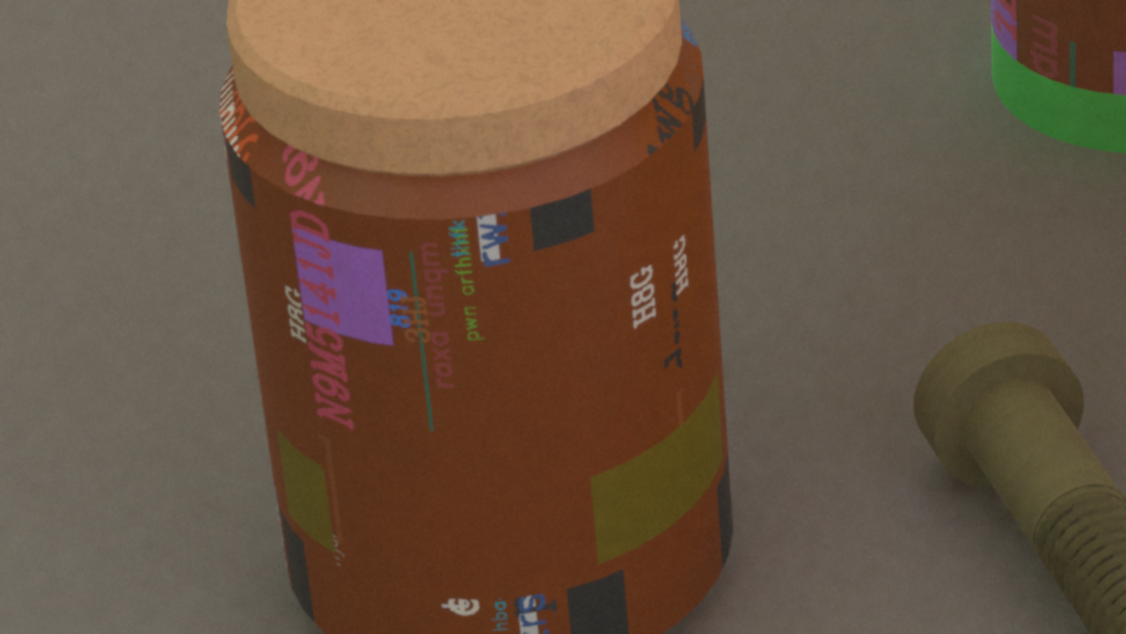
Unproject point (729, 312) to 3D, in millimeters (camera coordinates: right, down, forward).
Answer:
(35, -1, 853)

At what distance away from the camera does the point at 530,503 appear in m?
0.729

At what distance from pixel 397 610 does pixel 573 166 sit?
100 millimetres

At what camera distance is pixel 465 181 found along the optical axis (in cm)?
69.4

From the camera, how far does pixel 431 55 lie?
2.291 ft

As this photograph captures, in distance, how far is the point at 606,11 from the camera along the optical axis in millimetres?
706

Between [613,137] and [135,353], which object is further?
[135,353]

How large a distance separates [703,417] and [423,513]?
5.6cm

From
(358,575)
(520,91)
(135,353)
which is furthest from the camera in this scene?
(135,353)

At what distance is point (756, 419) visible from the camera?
822 mm

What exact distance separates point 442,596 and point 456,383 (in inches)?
1.93

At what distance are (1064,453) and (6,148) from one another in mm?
280

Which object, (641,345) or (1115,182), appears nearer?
(641,345)

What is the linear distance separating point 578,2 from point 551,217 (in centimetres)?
4.0

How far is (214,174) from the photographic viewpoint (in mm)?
911

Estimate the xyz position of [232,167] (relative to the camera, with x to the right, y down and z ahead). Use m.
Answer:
(-0.058, -0.026, 0.722)

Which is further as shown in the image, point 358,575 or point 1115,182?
point 1115,182

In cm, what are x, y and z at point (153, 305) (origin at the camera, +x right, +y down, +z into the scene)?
(-8.7, -0.3, 87.1)

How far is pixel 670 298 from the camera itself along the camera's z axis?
2.377 ft

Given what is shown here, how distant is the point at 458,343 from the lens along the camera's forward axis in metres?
0.708

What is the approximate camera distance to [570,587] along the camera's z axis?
0.742 meters

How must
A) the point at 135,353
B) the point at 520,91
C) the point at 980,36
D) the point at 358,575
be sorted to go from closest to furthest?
the point at 520,91 < the point at 358,575 < the point at 135,353 < the point at 980,36

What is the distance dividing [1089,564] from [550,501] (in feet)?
0.327
